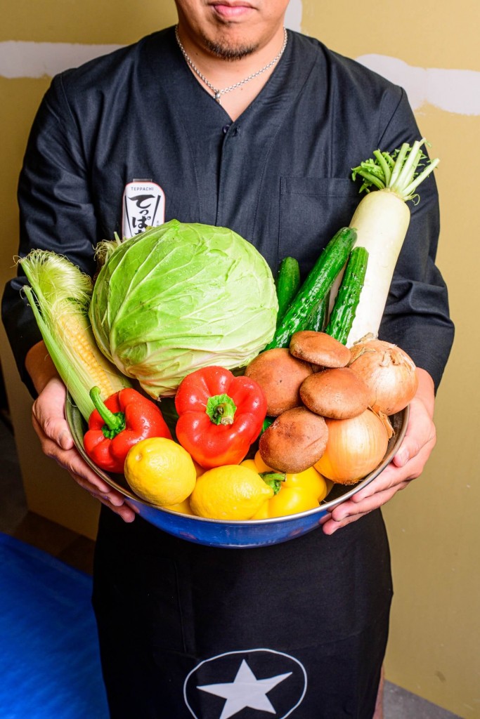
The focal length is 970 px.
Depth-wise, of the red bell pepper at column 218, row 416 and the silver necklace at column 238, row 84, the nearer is the red bell pepper.
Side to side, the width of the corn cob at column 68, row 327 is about 0.05 metres.
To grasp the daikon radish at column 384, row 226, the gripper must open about 0.07 metres.
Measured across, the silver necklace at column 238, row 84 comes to 0.12 metres.
